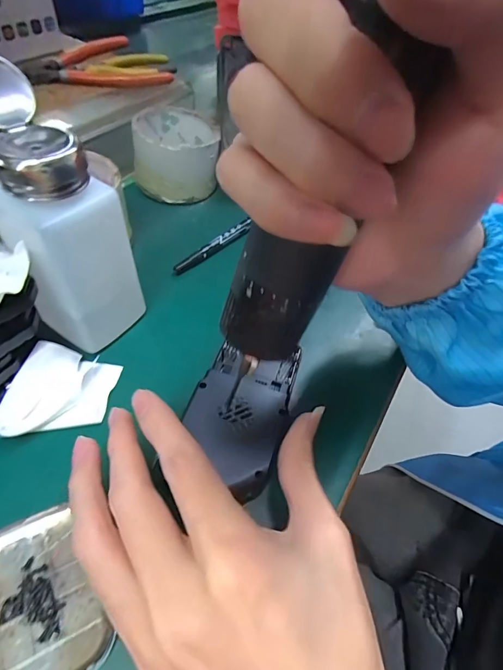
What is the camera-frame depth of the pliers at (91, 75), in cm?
37.8
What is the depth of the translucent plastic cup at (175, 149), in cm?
36.6
